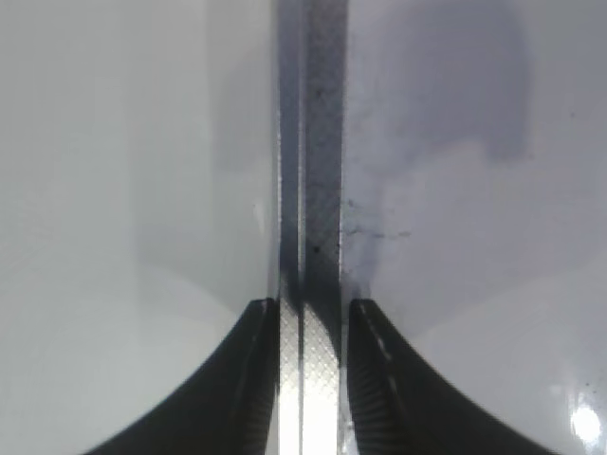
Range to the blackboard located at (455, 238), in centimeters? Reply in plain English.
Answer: Along the camera's viewing axis, the blackboard located at (455, 238) is 12 centimeters out.
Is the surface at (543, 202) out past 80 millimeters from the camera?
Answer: Yes.
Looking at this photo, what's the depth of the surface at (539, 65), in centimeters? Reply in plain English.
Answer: The surface at (539, 65) lies at roughly 12 centimeters from the camera.
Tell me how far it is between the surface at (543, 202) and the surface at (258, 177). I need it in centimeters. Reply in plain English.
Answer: Measured point to point, the surface at (543, 202) and the surface at (258, 177) are 7 centimeters apart.
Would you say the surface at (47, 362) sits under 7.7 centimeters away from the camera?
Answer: No.
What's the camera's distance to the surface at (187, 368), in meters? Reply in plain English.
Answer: Looking through the camera, the surface at (187, 368) is about 0.13 meters away.
